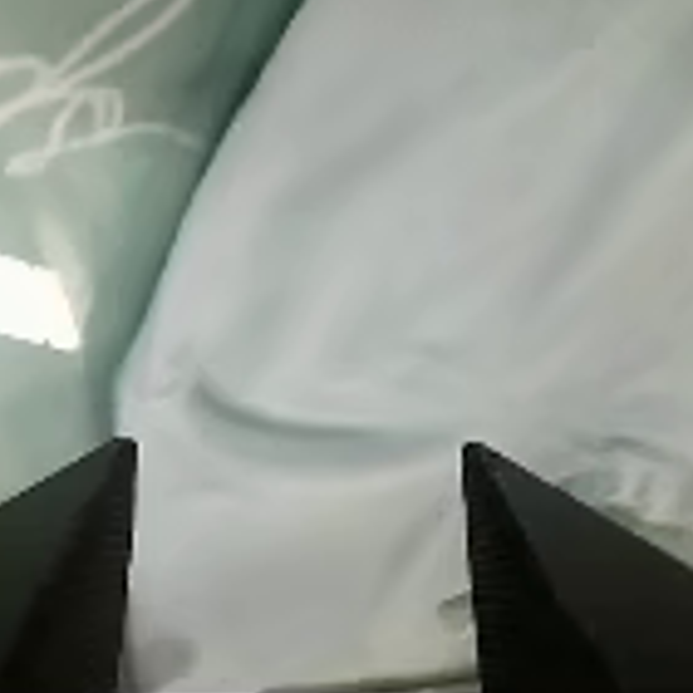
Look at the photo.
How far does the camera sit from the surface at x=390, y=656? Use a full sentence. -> In camera coordinates, the surface at x=390, y=656 has a depth of 18.6 inches.
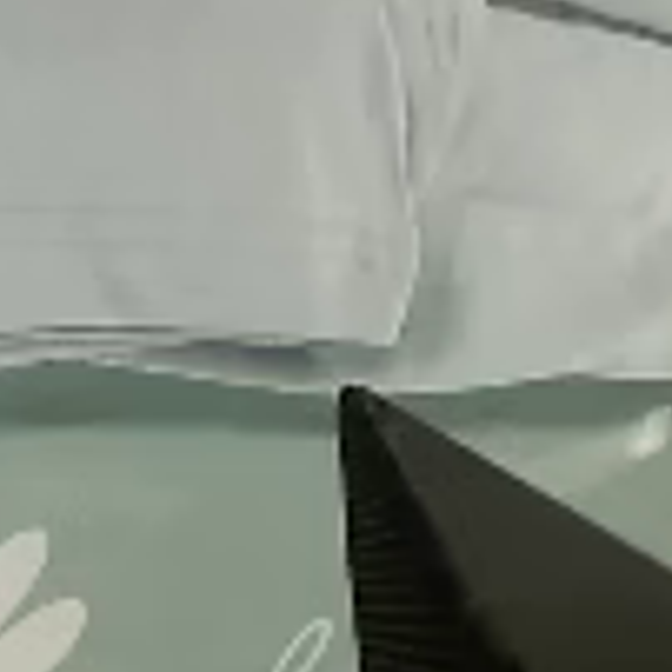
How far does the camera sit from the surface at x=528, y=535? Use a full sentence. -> In camera coordinates, the surface at x=528, y=535 has a depth of 3.8 inches.
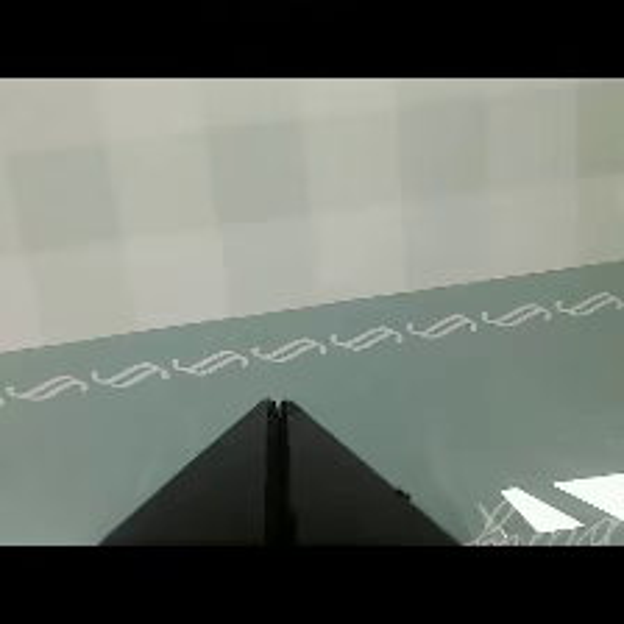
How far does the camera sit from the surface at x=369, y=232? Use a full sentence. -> In camera coordinates, the surface at x=369, y=232 has a depth of 11.3 inches.
